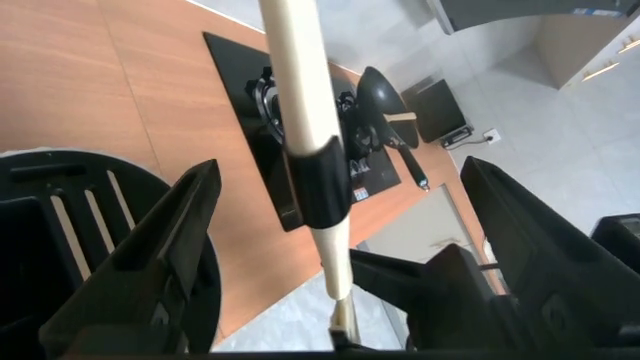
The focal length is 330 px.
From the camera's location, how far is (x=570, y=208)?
1656mm

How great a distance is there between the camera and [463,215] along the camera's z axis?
167.5cm

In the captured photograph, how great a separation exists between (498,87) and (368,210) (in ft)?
4.511

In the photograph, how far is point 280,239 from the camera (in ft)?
1.856

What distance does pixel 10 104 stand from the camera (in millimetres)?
303

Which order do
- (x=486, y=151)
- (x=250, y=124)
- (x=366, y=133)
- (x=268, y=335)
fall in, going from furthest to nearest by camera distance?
1. (x=486, y=151)
2. (x=268, y=335)
3. (x=366, y=133)
4. (x=250, y=124)

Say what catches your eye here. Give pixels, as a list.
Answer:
- handle [299, 90]

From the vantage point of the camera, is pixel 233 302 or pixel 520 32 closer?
pixel 233 302

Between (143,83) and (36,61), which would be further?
(143,83)

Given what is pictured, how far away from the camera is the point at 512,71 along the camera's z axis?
5.687ft

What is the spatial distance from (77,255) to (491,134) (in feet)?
6.510

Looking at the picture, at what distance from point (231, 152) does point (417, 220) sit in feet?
4.670

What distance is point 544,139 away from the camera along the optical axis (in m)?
1.688

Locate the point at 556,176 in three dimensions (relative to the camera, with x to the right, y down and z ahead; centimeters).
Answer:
(123.1, -3.8, 167.6)

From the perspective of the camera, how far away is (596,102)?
1.576m

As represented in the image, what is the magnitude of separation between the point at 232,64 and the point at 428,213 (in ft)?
4.557

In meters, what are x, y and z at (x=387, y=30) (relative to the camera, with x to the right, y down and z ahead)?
(0.231, -0.521, 1.102)

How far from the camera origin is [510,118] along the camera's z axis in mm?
1753
